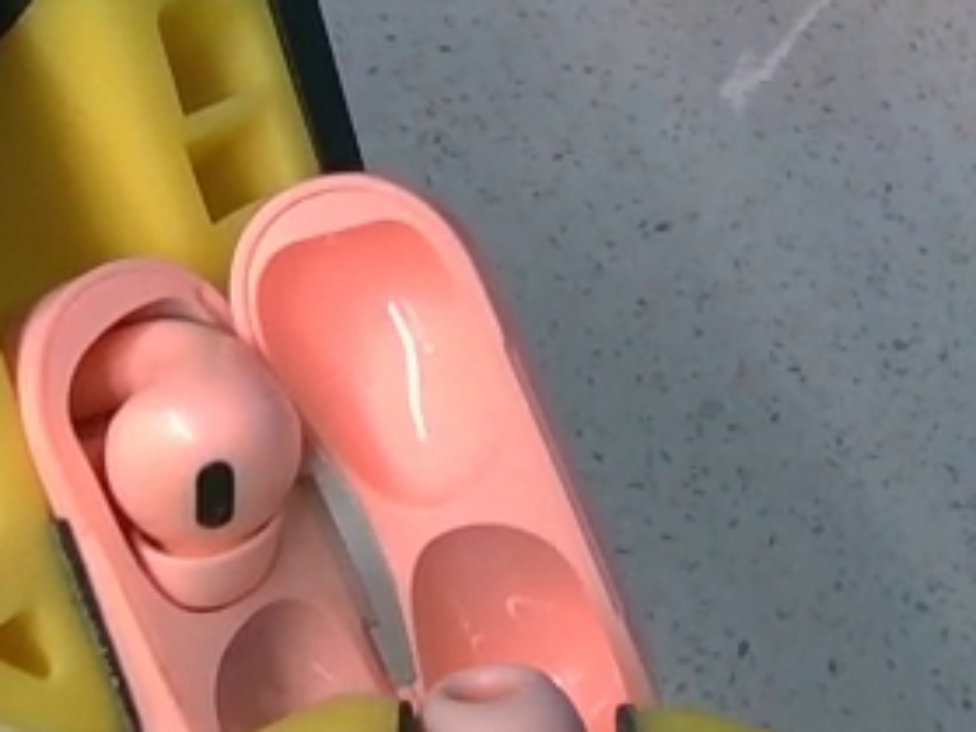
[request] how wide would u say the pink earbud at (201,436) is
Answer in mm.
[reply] approximately 15 millimeters
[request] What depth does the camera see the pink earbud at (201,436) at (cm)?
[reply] approximately 10.1 centimeters
